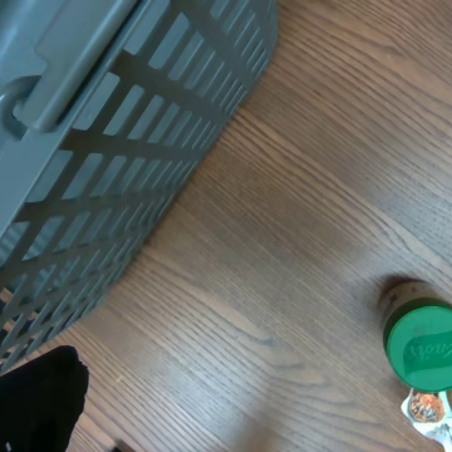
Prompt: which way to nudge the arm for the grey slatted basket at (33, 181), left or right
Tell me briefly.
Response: Going by the photo, left.

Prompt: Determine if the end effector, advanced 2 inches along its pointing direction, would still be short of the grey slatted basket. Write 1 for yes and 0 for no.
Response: 1

